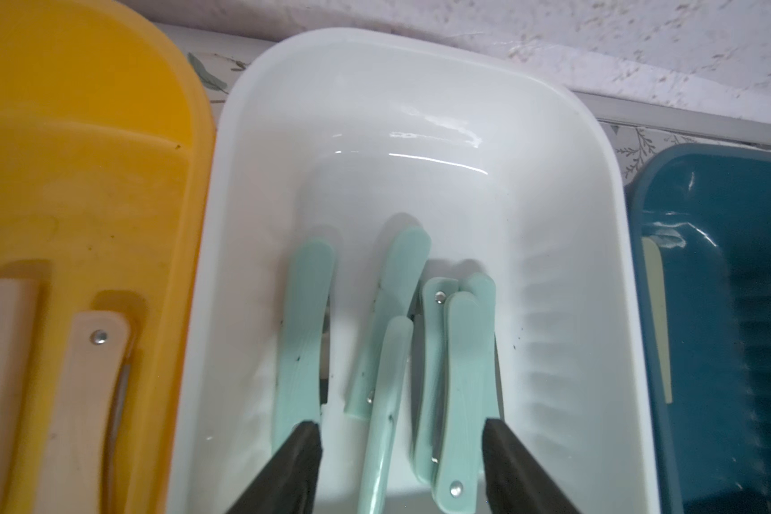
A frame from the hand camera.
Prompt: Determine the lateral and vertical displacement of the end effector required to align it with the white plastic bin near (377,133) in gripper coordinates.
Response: 1.6cm to the left, then 7.6cm up

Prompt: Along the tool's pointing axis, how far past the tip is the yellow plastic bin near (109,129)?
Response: about 9.2cm

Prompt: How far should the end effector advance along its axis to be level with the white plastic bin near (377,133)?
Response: about 10.1cm

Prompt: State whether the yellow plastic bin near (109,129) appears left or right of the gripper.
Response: left

